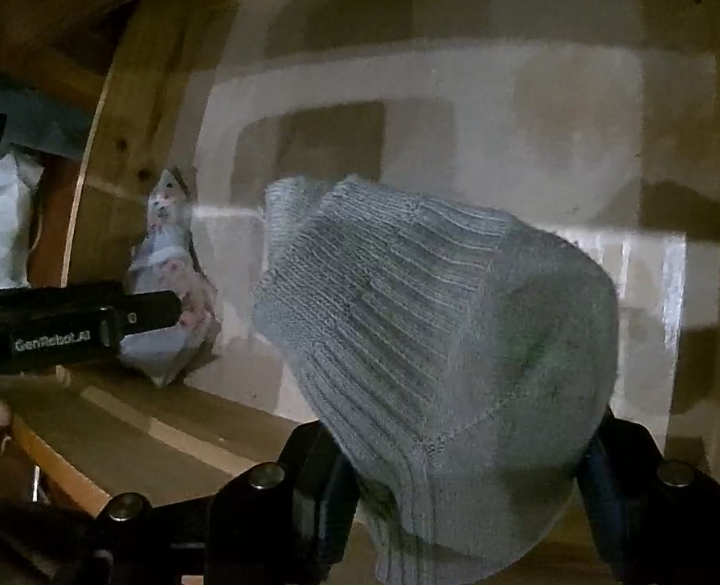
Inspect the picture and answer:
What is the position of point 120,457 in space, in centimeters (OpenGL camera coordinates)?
(-10.3, -6.9, -18.4)

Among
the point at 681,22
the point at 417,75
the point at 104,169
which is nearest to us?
the point at 681,22

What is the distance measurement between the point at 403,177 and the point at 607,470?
18.8cm

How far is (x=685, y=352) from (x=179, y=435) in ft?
0.732

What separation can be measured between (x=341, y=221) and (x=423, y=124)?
162mm

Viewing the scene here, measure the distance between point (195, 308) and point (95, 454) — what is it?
12.1 cm

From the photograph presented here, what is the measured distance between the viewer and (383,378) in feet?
0.288

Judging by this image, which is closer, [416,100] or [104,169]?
[416,100]

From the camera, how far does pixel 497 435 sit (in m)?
0.084

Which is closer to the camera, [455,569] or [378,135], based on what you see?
[455,569]

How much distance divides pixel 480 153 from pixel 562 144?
39 mm

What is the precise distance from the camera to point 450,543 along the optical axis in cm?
9.0

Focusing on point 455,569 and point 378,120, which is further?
point 378,120

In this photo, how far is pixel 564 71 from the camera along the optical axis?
204 mm

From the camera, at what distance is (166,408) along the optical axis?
245mm

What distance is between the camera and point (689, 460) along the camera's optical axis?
0.540 ft

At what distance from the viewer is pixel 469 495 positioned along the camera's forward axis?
87 millimetres

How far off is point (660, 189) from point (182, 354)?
26.9 cm

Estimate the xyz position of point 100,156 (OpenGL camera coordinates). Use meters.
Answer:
(-0.173, 0.081, -0.283)

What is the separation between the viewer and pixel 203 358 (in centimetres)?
29.8

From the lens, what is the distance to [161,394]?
269 millimetres

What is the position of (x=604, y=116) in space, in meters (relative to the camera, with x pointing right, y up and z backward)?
(0.108, 0.079, -0.194)

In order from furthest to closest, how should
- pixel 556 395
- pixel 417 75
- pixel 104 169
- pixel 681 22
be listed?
pixel 104 169 > pixel 417 75 > pixel 681 22 > pixel 556 395
